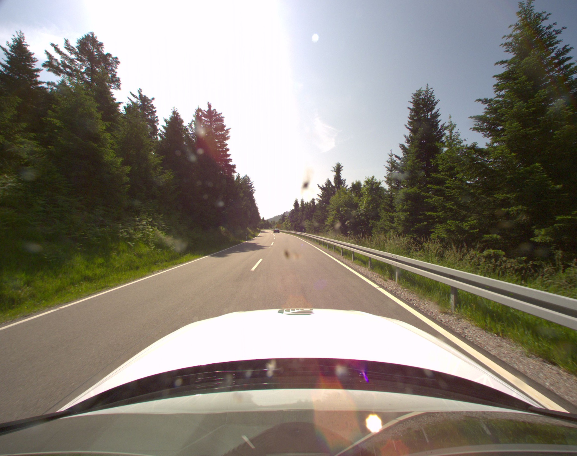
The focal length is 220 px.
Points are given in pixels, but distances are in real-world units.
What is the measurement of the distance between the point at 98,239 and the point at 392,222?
19341mm

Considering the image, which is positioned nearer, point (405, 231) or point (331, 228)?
point (405, 231)

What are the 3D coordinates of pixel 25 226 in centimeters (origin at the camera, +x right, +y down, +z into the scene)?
(-943, -1, 761)

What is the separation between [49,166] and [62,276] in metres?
7.51

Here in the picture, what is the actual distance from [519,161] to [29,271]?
19.9m

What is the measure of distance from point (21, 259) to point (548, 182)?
19524 mm

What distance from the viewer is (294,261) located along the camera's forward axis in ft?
32.7

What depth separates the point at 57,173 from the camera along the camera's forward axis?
1011cm

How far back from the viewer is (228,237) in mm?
29423

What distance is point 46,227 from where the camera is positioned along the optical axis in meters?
7.98

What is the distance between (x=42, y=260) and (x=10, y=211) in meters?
2.50

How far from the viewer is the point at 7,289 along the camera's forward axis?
561cm

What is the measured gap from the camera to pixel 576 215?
7045mm

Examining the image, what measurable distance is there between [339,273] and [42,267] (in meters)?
9.47

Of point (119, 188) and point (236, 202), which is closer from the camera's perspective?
point (119, 188)

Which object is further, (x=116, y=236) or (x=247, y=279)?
(x=116, y=236)

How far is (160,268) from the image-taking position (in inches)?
379

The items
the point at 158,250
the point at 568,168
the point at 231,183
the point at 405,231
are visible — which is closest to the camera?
the point at 568,168

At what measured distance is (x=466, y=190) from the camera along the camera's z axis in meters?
10.6

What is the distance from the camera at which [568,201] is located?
9485mm

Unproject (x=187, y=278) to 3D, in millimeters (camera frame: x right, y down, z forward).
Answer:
(-3449, 1681, 7128)

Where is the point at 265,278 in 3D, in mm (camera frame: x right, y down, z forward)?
(-838, 1560, 6637)

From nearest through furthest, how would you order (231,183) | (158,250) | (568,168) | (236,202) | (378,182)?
(568,168) → (158,250) → (378,182) → (231,183) → (236,202)
